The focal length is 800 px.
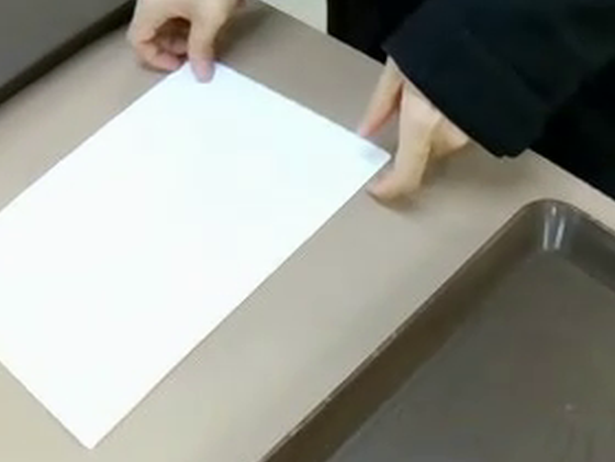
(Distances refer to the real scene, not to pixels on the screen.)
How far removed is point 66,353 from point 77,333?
0.053 ft

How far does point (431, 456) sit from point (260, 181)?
0.806 feet

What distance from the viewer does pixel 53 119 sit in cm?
65.5

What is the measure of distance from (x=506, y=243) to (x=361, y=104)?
0.188m

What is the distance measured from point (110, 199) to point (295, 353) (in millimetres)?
199

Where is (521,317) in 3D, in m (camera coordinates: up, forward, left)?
(-0.053, 0.486, -0.135)

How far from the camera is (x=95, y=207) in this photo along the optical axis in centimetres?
58.8

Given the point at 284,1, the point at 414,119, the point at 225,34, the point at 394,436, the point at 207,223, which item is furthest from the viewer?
the point at 284,1

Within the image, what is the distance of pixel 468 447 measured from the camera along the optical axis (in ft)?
1.436

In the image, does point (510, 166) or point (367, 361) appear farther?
point (510, 166)

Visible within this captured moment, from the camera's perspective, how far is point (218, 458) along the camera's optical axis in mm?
455

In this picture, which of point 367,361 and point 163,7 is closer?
point 367,361

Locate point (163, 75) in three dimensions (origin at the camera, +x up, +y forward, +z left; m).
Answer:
(0.135, 0.673, 0.124)

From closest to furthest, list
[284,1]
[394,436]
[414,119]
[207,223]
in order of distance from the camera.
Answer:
[394,436]
[414,119]
[207,223]
[284,1]

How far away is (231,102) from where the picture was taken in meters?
0.643

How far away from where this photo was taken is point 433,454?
43.7 cm

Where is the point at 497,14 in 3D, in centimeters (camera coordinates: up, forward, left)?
(13.3, 46.4, -11.5)

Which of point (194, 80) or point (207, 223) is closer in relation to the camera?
point (207, 223)

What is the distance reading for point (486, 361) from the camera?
470 millimetres

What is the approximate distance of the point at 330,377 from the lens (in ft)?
1.580

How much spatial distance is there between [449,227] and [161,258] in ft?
0.660

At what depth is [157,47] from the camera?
66.5cm

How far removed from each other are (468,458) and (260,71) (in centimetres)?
37.4
